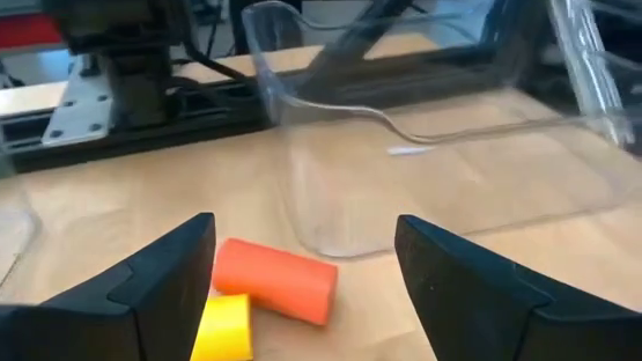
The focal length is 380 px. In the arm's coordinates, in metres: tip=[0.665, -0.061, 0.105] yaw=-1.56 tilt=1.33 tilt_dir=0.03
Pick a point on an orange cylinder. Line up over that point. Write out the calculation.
Orange cylinder: at (286, 280)
Going straight down, the gripper lands: below the picture
Gap right in the picture ≈ -0.010 m
Gap up in the picture ≈ 0.041 m
Picture right, in the arm's axes = (cos(yaw), sin(yaw)) = (cos(-1.56), sin(-1.56)) = (0.011, -1.000)
Picture up, in the arm's axes = (-sin(yaw), cos(yaw)) = (1.000, 0.011)
Move = gap right · picture right + gap up · picture up = -0.010 · (0.011, -1.000) + 0.041 · (1.000, 0.011) = (0.041, 0.010) m
New position = tip + move = (0.665, -0.061) + (0.041, 0.010) = (0.706, -0.051) m
Distance to move = √(0.041² + 0.010²) = 0.042 m
Already lined up (within 0.02 m)? 0.042 ≥ 0.02, so no
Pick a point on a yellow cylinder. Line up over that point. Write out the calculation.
Yellow cylinder: at (223, 333)
Going straight down, the gripper lands: below the picture
Gap right in the picture ≈ -0.038 m
Gap up in the picture ≈ 0.016 m
Picture right, in the arm's axes = (cos(yaw), sin(yaw)) = (cos(-1.56), sin(-1.56)) = (0.011, -1.000)
Picture up, in the arm's axes = (-sin(yaw), cos(yaw)) = (1.000, 0.011)
Move = gap right · picture right + gap up · picture up = -0.038 · (0.011, -1.000) + 0.016 · (1.000, 0.011) = (0.016, 0.038) m
New position = tip + move = (0.665, -0.061) + (0.016, 0.038) = (0.681, -0.023) m
Distance to move = √(0.016² + 0.038²) = 0.041 m
Already lined up (within 0.02 m)? 0.041 ≥ 0.02, so no
